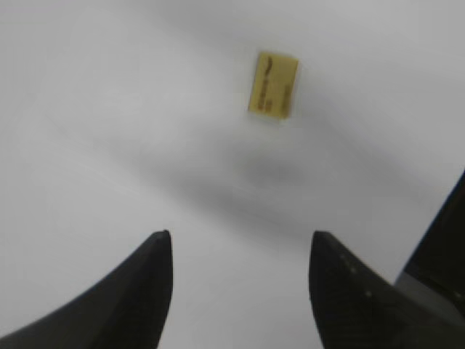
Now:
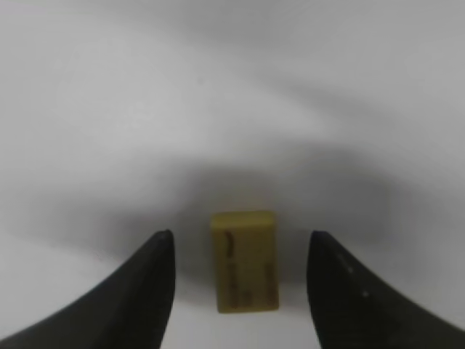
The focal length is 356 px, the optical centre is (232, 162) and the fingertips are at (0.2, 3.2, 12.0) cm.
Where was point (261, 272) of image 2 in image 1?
[282, 90]
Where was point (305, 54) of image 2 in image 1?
out of view
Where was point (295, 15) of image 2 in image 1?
out of view
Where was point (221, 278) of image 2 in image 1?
[257, 87]
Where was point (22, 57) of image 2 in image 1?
out of view
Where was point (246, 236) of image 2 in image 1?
[280, 64]
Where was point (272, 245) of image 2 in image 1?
[294, 74]
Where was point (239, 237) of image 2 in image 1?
[275, 63]
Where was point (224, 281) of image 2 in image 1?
[258, 89]
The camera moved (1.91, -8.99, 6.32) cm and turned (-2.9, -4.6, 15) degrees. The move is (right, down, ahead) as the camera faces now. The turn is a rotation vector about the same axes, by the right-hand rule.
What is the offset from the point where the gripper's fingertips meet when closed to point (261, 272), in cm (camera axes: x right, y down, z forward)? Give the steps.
Same point in image 1: (282, 90)
Lens distortion: small
With the camera's turn undone = (282, 90) rotated by (2.9, 4.6, -15) degrees = (289, 56)
Shift in y = 56 − 272 = -216 px
Pixels from centre = 56 − 162 = -106 px
Depth = (focal length × move down − pixels from centre × move ahead) ÷ shift = (356 × (-8.99) − (-106) × 6.32) ÷ (-216) = (-3200.44 − (-669.92)) ÷ (-216) = -2530.52 ÷ (-216) = 11.7 cm
Right of the camera = (x − centre x) × depth ÷ focal length = (261 − 232) × 11.7 ÷ 356 = 1.0 cm
Down from the camera = (y − centre y) × depth ÷ focal length = (272 − 162) × 11.7 ÷ 356 = 3.6 cm
From the fingertips = (right, down, depth) − fingertips = (1.0, 3.6, 11.7) − (0.2, 3.2, 12.0) = (0.8, 0.4, -0.3) cm
Would closing now pinch that exact spot? yes
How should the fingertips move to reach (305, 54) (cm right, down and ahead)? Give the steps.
Same point in image 1: out of view, so can't triangulate
Estimated depth ≈ 11.2 cm
Right of the camera = (x − centre x) × depth ÷ focal length = (305 − 232) × 11.2 ÷ 356 = 2.3 cm
Down from the camera = (y − centre y) × depth ÷ focal length = (54 − 162) × 11.2 ÷ 356 = -3.4 cm
From the fingertips = (right, down, depth) − fingertips = (2.3, -3.4, 11.2) − (0.2, 3.2, 12.0) = (2.1, -6.6, -0.8) cm
Would closing now pinch that exact spot? no
